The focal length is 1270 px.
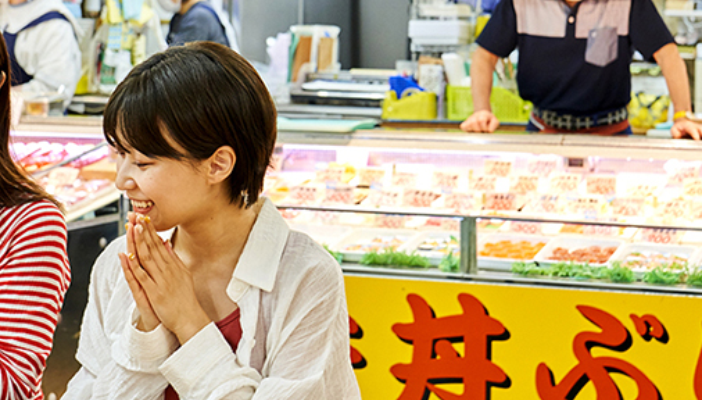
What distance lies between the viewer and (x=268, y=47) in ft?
33.6

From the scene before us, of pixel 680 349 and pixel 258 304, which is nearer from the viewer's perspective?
pixel 258 304

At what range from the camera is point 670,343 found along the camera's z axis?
158 inches

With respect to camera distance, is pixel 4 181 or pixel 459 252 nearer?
pixel 4 181

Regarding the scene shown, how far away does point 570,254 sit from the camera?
4.21m

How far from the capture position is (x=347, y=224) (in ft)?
14.9

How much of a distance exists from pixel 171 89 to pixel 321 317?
0.45m

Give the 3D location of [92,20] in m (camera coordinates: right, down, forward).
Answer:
(-1.77, -1.23, 8.62)

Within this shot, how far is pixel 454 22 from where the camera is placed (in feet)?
27.2

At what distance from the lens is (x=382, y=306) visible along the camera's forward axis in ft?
14.1

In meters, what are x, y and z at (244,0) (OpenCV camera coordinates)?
(-0.86, -1.62, 10.24)

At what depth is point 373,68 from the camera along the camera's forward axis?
11.5m

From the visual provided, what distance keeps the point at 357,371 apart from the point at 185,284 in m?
2.33

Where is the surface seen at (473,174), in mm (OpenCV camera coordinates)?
(469, -99, 4877)

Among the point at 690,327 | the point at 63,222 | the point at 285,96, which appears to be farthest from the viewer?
the point at 285,96

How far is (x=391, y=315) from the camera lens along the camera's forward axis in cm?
428

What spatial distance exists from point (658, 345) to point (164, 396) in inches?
86.8

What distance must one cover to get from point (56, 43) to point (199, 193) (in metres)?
4.31

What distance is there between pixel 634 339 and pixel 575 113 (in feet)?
5.22

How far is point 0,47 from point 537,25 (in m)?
3.29

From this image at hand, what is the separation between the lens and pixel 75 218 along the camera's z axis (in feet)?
15.3

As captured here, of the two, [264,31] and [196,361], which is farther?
[264,31]

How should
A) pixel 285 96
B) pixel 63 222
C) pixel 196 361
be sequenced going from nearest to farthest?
pixel 196 361
pixel 63 222
pixel 285 96
